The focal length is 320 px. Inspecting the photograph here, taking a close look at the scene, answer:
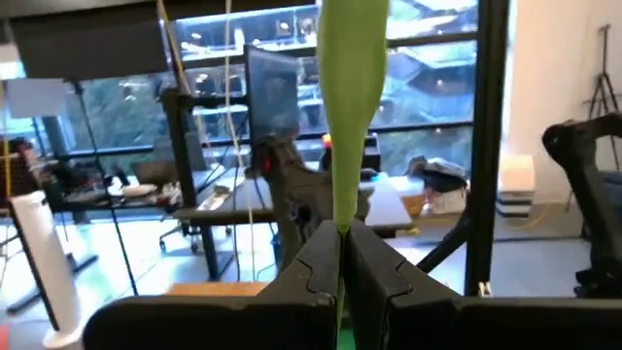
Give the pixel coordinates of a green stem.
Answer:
[345, 208]

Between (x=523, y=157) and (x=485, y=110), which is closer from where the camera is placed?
(x=485, y=110)

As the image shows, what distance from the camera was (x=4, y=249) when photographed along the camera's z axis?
313.5cm

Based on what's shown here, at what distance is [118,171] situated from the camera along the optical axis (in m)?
2.438

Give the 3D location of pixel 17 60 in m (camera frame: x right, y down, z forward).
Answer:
(-2.918, -1.156, 3.069)

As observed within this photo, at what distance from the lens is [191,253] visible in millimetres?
2989

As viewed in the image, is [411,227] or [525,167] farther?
[525,167]

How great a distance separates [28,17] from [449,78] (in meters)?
4.172

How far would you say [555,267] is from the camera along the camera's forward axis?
8.301ft

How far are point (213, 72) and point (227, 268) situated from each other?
194.8cm

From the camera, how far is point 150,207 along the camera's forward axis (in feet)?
6.449

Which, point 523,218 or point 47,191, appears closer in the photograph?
point 47,191

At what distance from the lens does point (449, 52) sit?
3.223 metres

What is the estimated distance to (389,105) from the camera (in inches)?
136.40

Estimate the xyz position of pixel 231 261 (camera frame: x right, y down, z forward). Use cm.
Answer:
(-69.5, 70.1, 266.6)

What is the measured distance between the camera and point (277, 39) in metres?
3.266

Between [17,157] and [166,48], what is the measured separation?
1.651 metres

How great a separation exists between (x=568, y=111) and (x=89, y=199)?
4.189 metres
